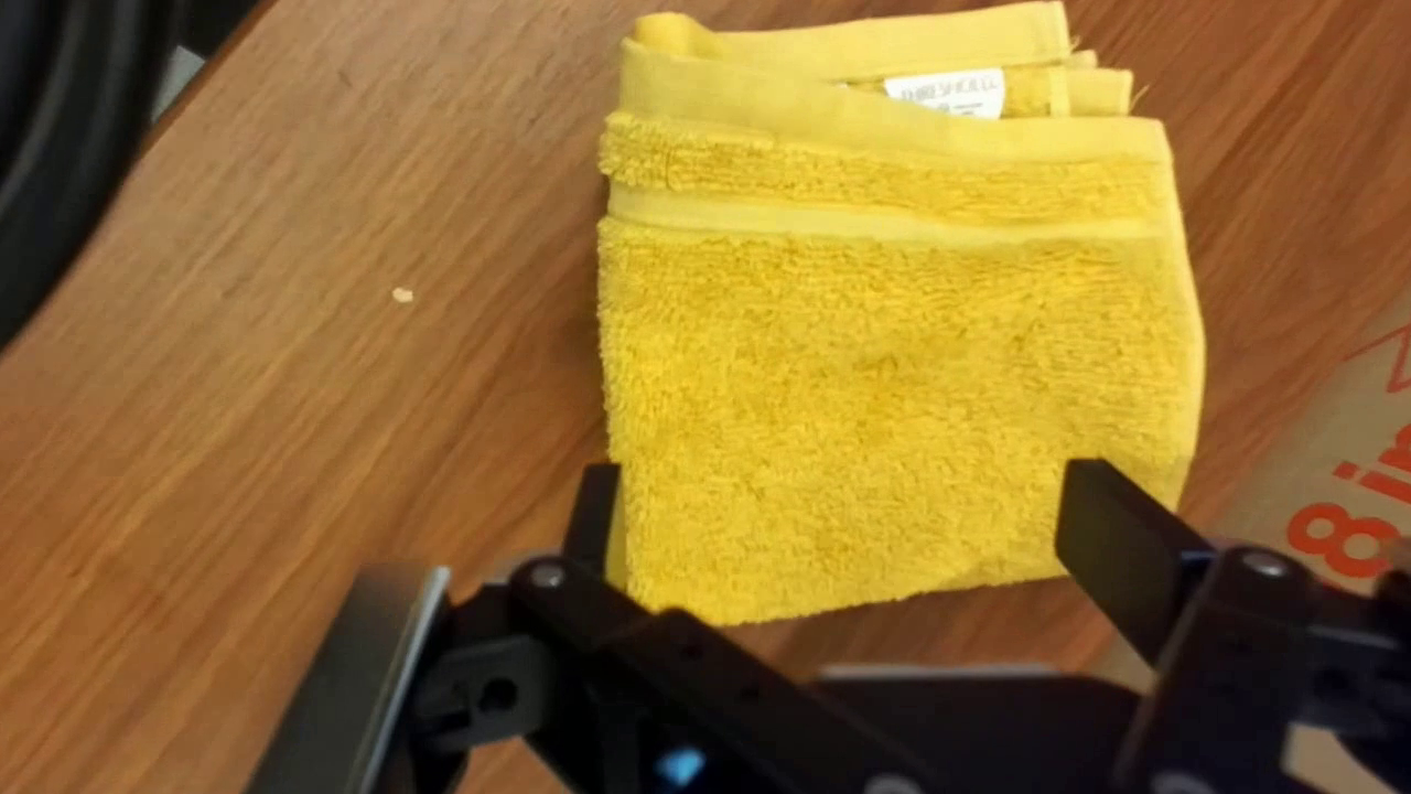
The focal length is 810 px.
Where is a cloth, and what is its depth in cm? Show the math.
Pixel: (882, 352)
Opposite edges: (600, 323), (1197, 303)
Size in the image = sqrt((1197 - 600)**2 + (323 - 303)**2) = 597 px
Actual size ~ 18.0 cm
Distance from the camera = focal length * actual size / size in the image = 810 * 18.0 / 597 = 24.4 cm
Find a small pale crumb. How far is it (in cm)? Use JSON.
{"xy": [401, 294], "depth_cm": 24.4}
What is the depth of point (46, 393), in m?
0.23
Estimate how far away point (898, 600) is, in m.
0.29
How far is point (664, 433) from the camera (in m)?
0.24
